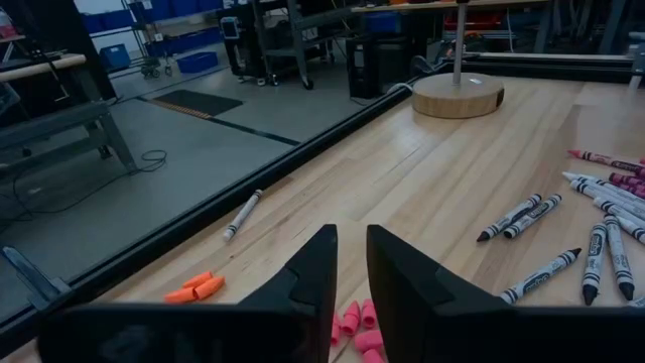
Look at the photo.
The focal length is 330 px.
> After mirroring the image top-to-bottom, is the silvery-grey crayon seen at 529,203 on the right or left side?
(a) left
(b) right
b
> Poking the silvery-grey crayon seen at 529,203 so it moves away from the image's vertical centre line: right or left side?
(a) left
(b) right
a
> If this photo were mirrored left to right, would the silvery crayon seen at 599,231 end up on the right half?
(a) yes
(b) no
b
